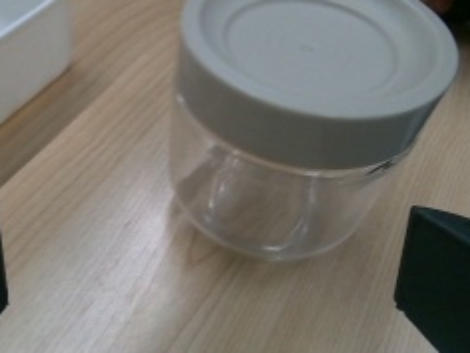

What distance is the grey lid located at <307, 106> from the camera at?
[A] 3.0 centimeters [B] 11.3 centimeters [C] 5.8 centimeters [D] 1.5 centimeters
B
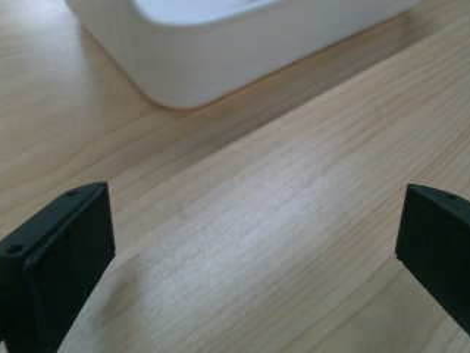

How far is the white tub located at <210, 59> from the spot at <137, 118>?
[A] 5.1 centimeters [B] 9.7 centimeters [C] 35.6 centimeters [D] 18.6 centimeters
A
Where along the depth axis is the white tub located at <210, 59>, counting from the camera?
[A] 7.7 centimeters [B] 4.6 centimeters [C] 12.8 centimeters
C
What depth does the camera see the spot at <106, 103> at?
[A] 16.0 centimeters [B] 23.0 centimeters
A
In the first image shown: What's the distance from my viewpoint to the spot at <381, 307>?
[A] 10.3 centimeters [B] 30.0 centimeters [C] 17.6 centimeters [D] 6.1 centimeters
C
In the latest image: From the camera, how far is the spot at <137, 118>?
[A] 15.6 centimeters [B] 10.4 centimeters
A
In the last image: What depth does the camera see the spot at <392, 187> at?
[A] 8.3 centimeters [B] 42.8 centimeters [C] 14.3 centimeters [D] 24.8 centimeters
C
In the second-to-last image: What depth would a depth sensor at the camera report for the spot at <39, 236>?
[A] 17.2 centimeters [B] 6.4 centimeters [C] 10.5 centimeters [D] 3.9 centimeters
A
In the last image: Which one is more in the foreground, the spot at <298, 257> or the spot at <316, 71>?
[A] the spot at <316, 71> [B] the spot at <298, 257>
B
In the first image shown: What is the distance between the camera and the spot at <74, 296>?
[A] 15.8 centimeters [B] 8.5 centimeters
A
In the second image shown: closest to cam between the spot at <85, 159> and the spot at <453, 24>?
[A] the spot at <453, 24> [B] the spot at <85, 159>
B
